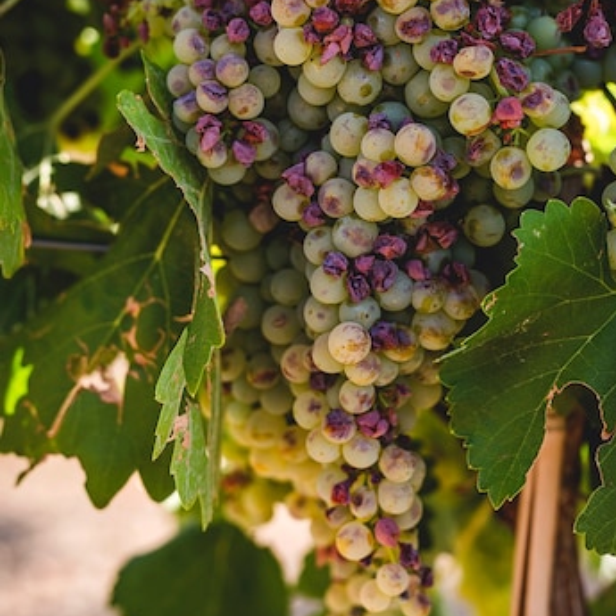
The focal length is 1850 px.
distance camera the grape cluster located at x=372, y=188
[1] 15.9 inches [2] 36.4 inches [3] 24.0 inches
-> [3]
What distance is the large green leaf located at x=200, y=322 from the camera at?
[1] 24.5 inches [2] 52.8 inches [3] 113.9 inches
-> [1]
